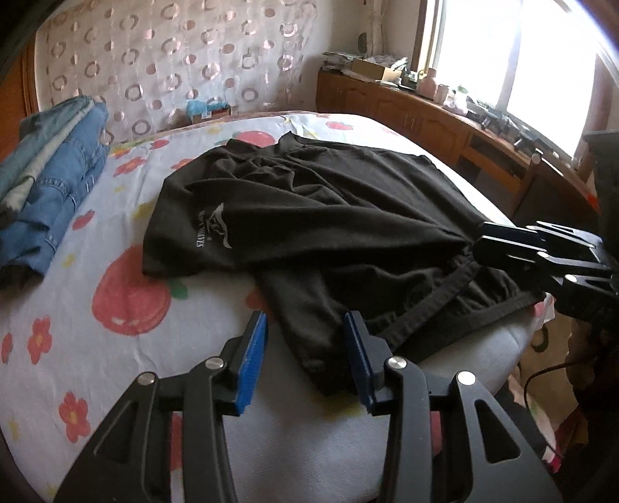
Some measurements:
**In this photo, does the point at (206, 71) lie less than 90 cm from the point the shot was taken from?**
no

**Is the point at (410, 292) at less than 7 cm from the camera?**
no

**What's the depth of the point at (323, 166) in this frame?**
22.3 cm

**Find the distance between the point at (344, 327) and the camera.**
11.0 cm

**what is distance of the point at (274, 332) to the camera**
12.6 cm

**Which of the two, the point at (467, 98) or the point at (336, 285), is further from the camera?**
the point at (467, 98)

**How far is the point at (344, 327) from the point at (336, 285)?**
3.1 cm

